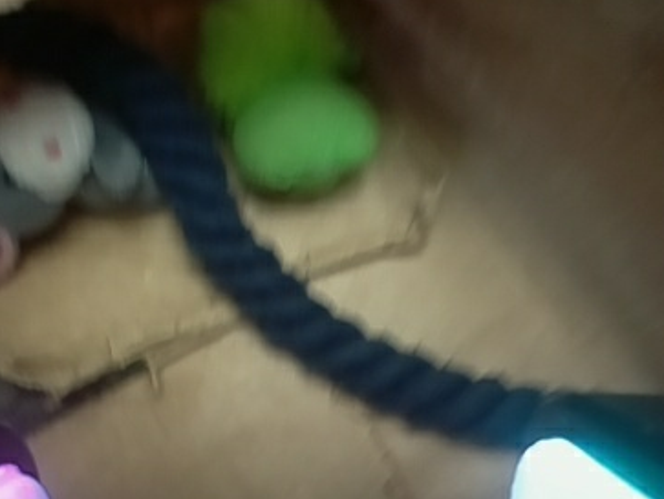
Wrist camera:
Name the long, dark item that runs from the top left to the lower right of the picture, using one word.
Rope
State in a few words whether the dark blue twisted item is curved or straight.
Curved
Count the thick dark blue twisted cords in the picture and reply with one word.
One
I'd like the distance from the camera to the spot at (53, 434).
16.4 cm
